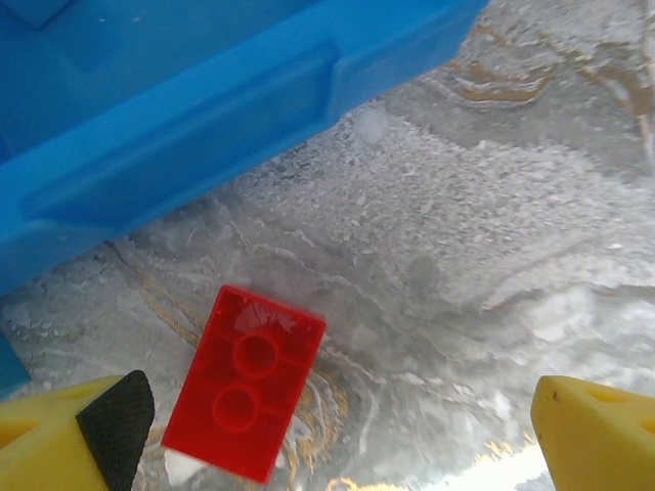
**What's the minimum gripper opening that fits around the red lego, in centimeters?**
Looks like 3.4 cm.

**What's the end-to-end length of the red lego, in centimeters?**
Roughly 5.1 cm at its longest.

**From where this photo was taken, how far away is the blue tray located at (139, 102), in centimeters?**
That's 8.2 cm.

